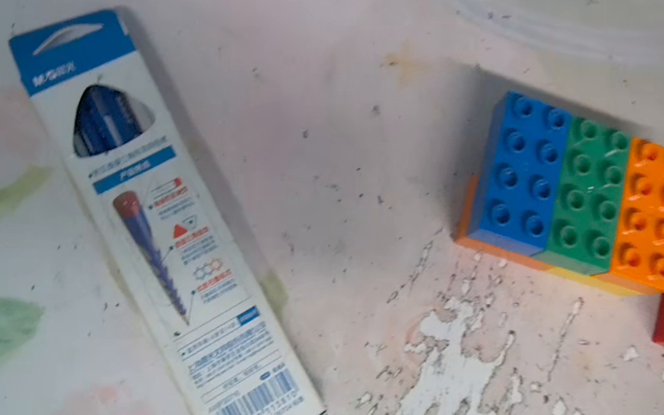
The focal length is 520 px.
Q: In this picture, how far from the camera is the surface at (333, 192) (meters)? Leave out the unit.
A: 0.265
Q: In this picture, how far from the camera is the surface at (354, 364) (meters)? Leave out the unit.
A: 0.248
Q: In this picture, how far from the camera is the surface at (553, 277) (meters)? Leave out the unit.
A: 0.259
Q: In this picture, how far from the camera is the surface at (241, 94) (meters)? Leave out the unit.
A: 0.273
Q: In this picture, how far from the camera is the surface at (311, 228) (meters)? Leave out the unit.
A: 0.262
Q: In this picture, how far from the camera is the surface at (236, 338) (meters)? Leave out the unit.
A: 0.235
